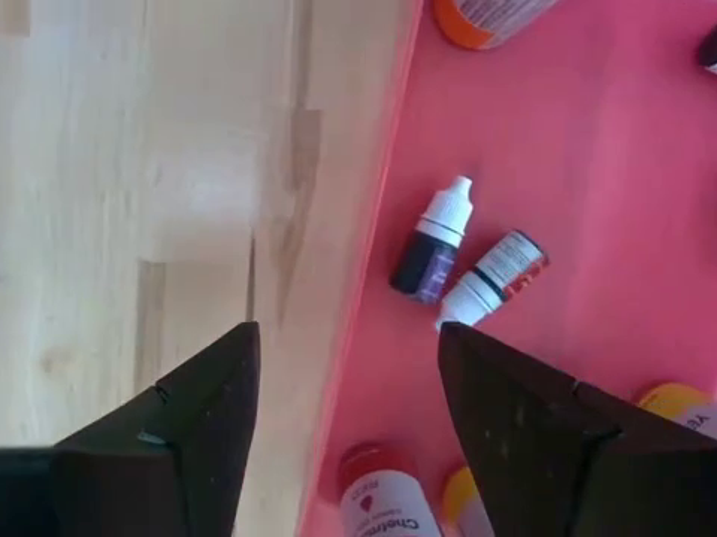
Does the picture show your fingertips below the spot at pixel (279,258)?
yes
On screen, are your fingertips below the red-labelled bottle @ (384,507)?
no
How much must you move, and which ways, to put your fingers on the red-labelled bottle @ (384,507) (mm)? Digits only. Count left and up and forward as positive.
(-13, -78, 30)
